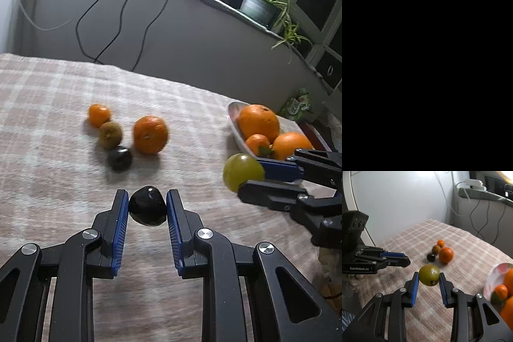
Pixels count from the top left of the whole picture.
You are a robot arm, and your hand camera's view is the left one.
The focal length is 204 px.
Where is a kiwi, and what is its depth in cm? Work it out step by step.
Location: (110, 134)
Endpoints: (99, 139), (122, 131)
Apparent size = √((122 − 99)² + (139 − 131)²) = 24 px
True size ≈ 2.5 cm
Distance from the camera = focal length × true size / apparent size = 204 × 2.5 / 24 = 21.2 cm
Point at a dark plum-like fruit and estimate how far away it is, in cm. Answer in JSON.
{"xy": [147, 210], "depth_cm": 11.5}
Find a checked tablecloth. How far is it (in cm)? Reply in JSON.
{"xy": [3, 155], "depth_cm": 15.4}
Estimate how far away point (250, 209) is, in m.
0.211
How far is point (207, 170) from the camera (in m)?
0.236
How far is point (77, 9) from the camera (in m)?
0.440
